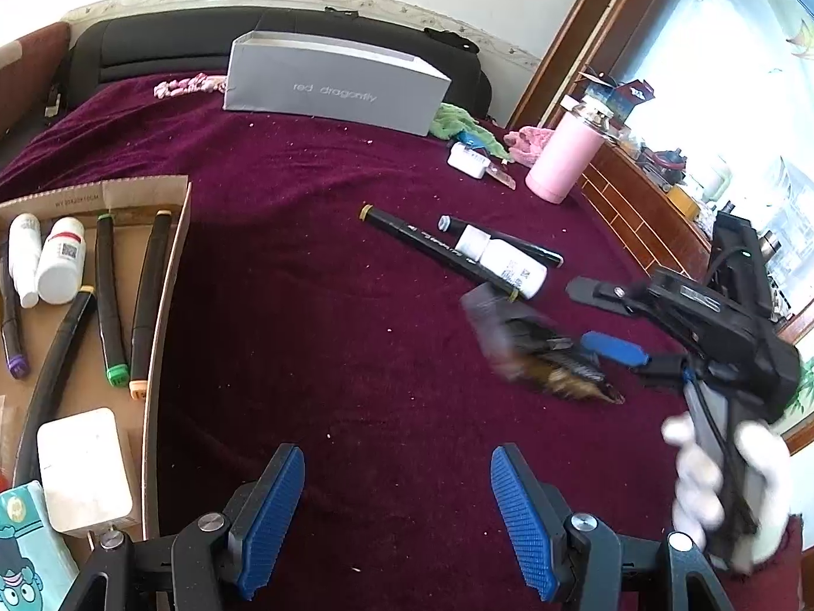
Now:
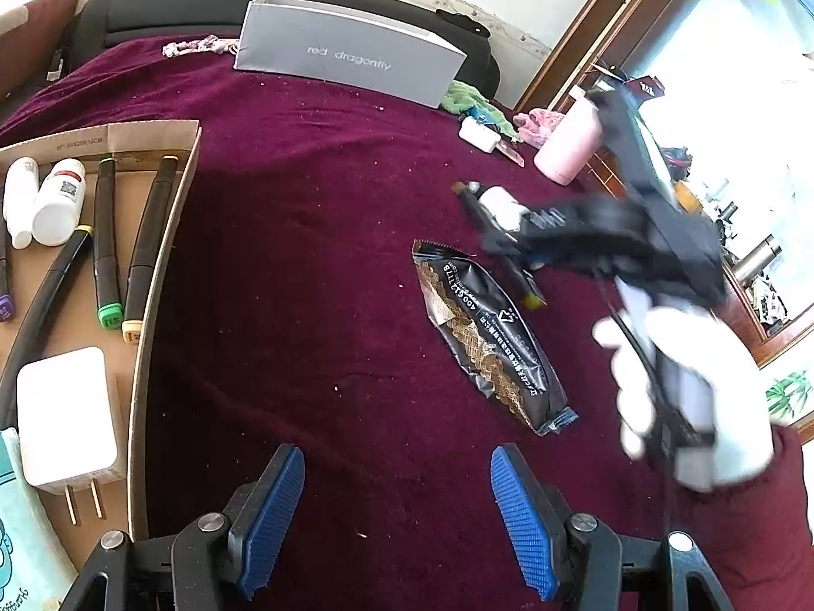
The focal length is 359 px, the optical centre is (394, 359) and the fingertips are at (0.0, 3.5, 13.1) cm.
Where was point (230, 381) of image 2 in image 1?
[227, 433]
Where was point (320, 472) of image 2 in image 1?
[311, 512]
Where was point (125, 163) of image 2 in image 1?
[121, 218]
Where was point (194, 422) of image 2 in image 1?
[199, 472]
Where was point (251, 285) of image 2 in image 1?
[246, 340]
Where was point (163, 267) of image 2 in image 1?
[163, 328]
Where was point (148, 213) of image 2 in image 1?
[146, 271]
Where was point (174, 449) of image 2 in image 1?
[183, 497]
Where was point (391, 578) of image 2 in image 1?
[381, 604]
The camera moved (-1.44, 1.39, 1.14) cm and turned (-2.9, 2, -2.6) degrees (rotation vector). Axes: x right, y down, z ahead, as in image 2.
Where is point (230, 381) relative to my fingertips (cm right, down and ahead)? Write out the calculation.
Same point in image 1: (227, 433)
Lens distortion: too large to triangulate
Estimated depth ~ 14.5 cm
Right of the camera ~ -7.2 cm
Down from the camera ~ 0.9 cm
Offset = (right, down, depth) - fingertips = (-7.2, 0.9, 14.5) - (0.0, 3.5, 13.1) = (-7.2, -2.6, 1.4) cm
If I closed now, would that point be between the fingertips? no
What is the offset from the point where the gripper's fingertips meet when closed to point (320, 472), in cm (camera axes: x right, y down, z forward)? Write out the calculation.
Same point in image 1: (311, 512)
Lens distortion: too large to triangulate
Estimated depth ~ 14.1 cm
Right of the camera ~ -3.1 cm
Down from the camera ~ 4.6 cm
Offset = (right, down, depth) - fingertips = (-3.1, 4.6, 14.1) - (0.0, 3.5, 13.1) = (-3.1, 1.1, 1.0) cm
If I closed now, would that point be between the fingertips? maybe
